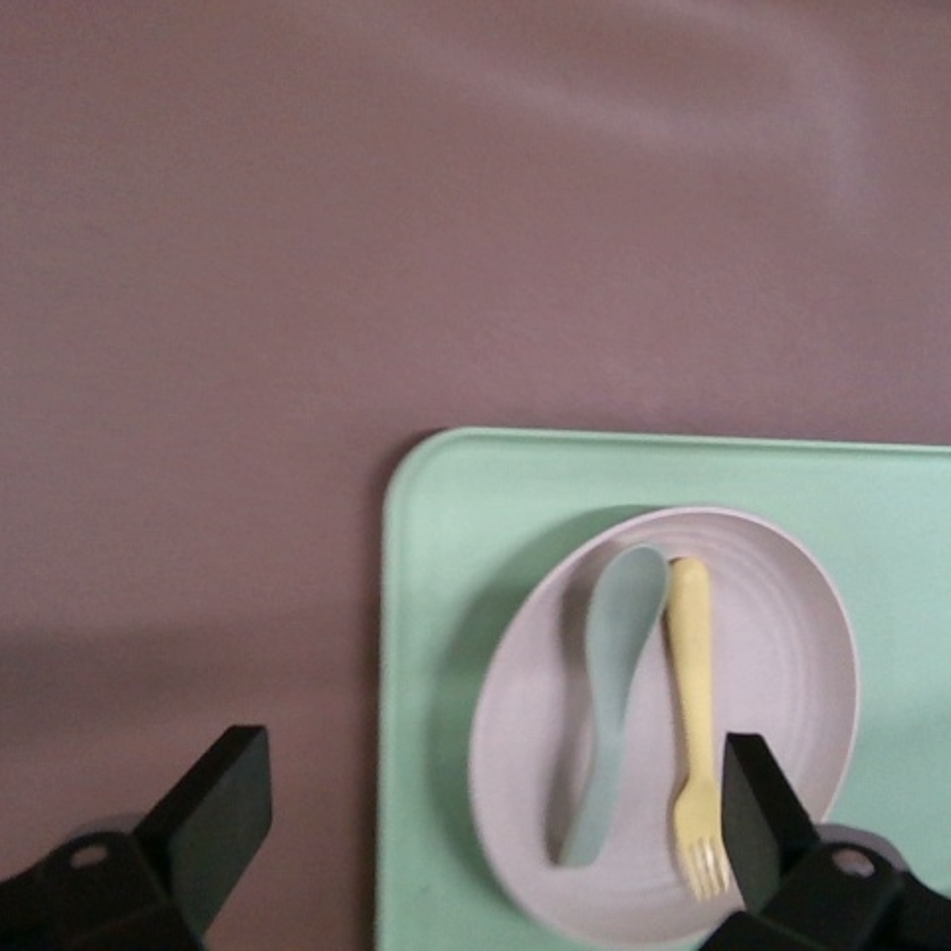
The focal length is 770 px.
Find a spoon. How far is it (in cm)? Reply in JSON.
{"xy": [629, 595], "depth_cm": 32.0}
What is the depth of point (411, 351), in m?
0.304
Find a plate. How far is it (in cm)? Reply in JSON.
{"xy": [787, 684], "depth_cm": 37.3}
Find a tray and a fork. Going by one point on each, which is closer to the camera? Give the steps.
Tray: at (924, 533), depth ≈ 41.5 cm
Fork: at (694, 813), depth ≈ 35.1 cm
Depths: 35.1 < 41.5
Closer: fork
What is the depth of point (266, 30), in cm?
27.6
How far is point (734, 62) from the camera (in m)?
0.354
